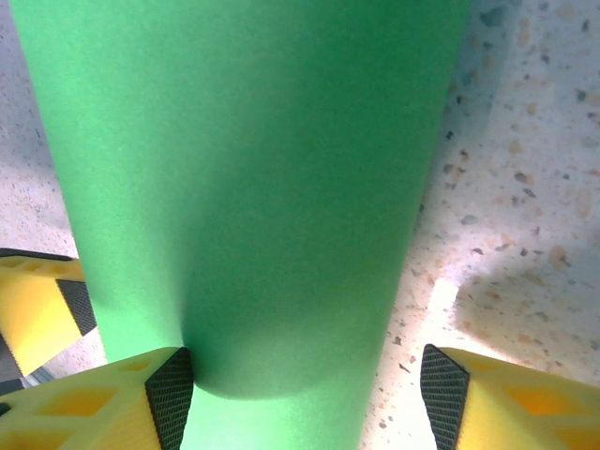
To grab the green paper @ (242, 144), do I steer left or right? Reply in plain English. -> With the gripper as reference, the green paper @ (242, 144) sits to the left.
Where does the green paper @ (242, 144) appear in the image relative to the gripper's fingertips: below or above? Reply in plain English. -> In the image, the green paper @ (242, 144) is above the gripper's fingertips.
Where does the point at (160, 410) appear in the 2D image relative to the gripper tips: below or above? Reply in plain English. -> In the 2D image, the point at (160, 410) is below the gripper tips.
